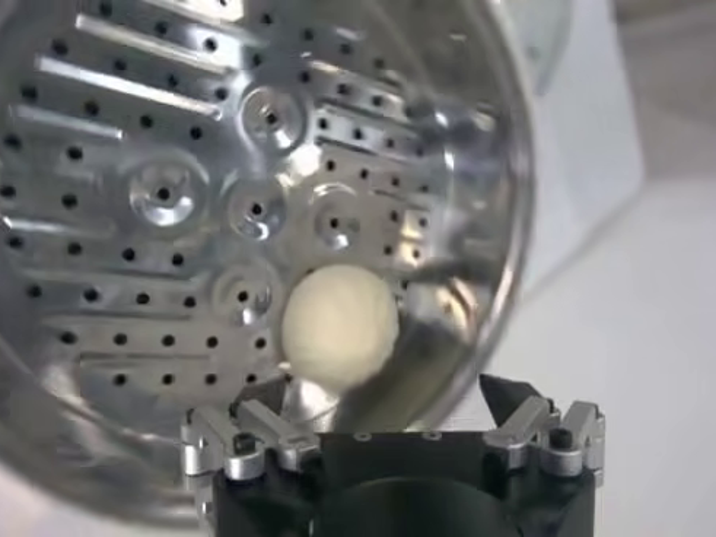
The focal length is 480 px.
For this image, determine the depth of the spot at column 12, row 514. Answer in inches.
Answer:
8.0 inches
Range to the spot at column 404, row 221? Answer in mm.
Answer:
320 millimeters
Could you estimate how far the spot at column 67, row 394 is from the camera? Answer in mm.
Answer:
250 millimeters
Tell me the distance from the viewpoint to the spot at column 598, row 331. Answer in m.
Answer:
0.520 meters
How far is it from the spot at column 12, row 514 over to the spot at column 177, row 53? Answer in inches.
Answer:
8.9 inches
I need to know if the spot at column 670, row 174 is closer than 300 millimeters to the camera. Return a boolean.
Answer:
False
